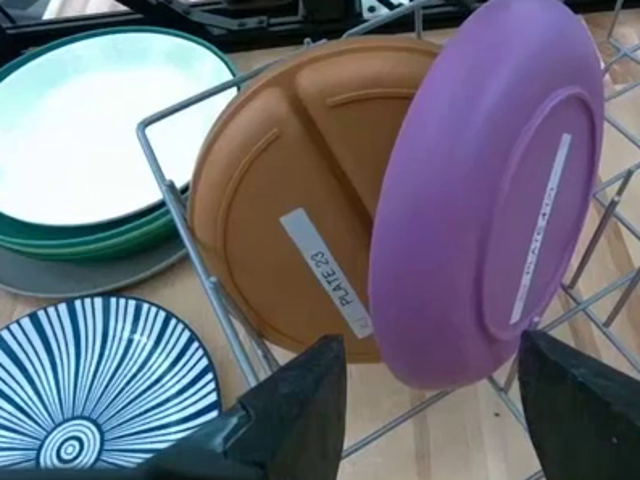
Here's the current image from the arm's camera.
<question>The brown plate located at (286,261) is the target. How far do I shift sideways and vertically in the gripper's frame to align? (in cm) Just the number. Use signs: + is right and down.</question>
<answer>-5.6, 2.7</answer>
